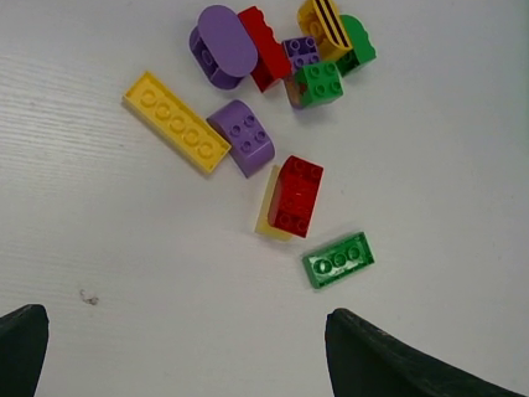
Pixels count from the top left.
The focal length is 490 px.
Placing a thin print of this photo face up on a lightbox and looking down, which side would the green brick at column 347, row 254 appear on: left or right?
right
Approaching the red lego at column 273, row 68 to sweep it over to the yellow lego at column 154, row 104: come at it from the left or right, in camera terms?
right
If the items were listed from top to bottom as they appear in the image, would the green brick at column 347, row 254 come before the red lego at column 273, row 68?
no
Which vertical rule-of-thirds line is the green brick at column 347, row 254 farther from: right or left?
left
Would moving the red lego at column 273, row 68 a bit to the left, as the camera sees it, bring it sideways closer to the yellow lego at column 154, row 104?
yes
